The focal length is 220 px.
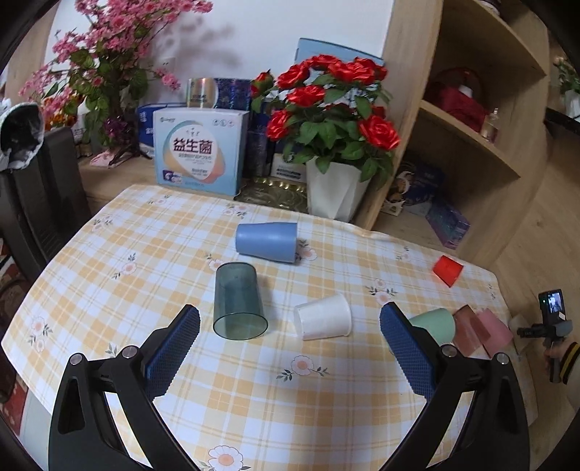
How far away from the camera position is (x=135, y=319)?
0.259m

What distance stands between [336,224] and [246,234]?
24.9 centimetres

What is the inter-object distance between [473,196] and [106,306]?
1028 millimetres

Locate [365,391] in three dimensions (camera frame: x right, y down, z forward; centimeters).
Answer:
(10.7, 21.0, 24.6)

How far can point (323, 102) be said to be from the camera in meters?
0.326

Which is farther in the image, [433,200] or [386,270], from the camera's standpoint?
[433,200]

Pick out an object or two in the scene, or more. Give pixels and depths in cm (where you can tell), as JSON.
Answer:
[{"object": "red cup", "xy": [448, 270], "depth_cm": 44.2}, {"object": "mint cup", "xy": [435, 324], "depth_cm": 27.7}, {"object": "boxed product", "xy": [201, 152], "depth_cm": 54.5}, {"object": "pink cup", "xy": [496, 333]}, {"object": "white cup", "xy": [323, 317], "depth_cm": 27.9}, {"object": "blue cup", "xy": [266, 241], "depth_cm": 37.7}]

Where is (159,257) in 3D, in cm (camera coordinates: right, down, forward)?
(-23.8, 3.0, 36.2)

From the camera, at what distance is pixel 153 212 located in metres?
0.457

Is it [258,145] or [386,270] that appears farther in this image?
[258,145]

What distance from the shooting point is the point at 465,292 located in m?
0.448

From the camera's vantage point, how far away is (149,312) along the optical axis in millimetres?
276

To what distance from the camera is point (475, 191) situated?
0.568m

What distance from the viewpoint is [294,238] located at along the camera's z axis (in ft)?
1.220

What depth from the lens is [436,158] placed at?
2.289ft

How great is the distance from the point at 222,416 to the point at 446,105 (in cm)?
89.5

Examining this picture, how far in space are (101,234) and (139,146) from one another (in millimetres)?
577
